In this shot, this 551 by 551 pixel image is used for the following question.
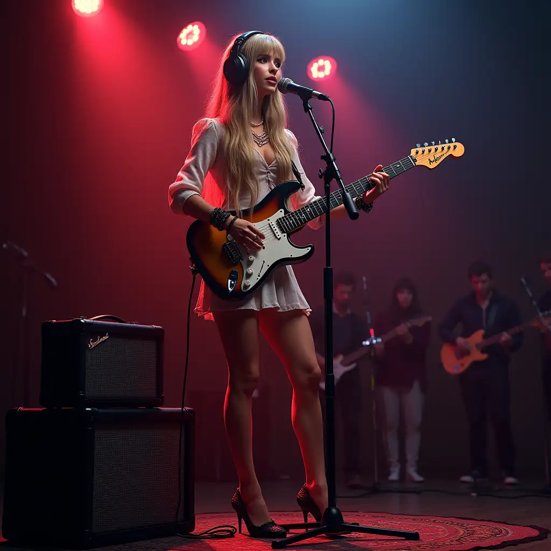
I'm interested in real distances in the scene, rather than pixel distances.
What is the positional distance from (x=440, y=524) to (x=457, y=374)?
3193 mm

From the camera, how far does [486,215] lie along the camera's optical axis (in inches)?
243

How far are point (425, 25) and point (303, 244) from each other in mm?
2079

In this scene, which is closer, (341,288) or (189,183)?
(189,183)

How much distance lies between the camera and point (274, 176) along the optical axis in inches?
107

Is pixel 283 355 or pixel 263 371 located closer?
pixel 283 355

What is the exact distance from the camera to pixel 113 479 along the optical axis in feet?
7.91

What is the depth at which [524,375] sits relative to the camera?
5.97 meters

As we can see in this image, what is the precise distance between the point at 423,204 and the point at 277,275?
3964 mm

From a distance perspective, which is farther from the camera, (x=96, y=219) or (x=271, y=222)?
(x=96, y=219)

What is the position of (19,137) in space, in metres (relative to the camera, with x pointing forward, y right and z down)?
(5.72, -2.00, -1.08)

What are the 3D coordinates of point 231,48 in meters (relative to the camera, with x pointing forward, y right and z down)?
(2.71, -0.16, -0.84)

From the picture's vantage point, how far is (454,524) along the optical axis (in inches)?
109

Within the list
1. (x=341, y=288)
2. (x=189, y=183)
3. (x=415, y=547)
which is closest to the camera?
(x=415, y=547)

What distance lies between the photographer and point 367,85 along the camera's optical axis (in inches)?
243

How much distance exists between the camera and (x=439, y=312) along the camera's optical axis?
6.26 meters

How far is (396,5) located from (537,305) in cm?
285

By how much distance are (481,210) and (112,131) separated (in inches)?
124

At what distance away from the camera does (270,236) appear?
8.34 ft

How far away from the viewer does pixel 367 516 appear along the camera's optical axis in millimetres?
3043

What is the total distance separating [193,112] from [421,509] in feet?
12.5

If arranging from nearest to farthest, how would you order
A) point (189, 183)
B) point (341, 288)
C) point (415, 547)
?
point (415, 547) < point (189, 183) < point (341, 288)

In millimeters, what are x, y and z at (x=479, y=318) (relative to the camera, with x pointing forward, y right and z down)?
(5195, 1444, 307)
